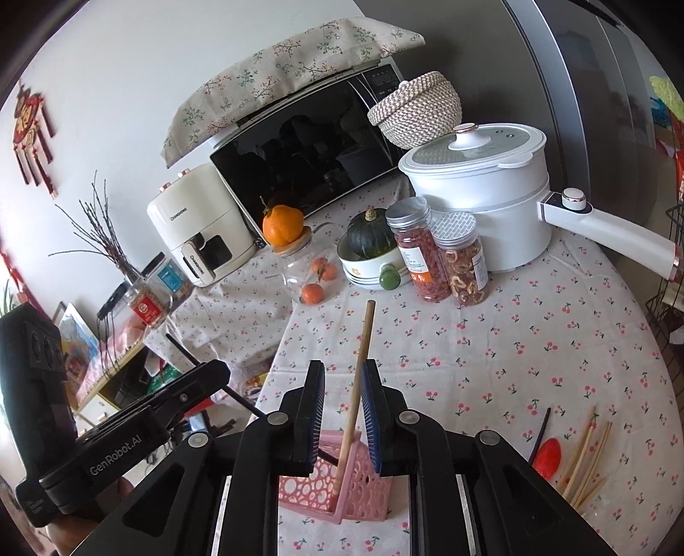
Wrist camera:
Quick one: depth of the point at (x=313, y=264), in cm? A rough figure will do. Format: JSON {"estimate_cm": 51}
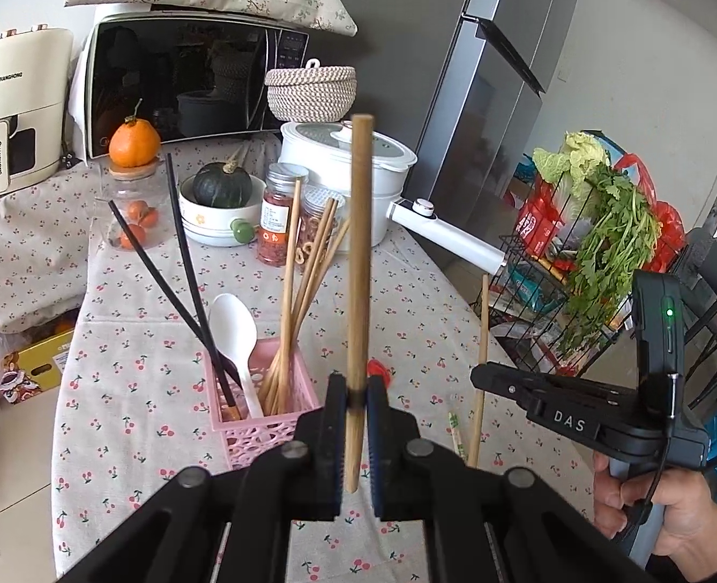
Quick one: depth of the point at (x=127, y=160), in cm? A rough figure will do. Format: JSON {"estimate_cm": 35}
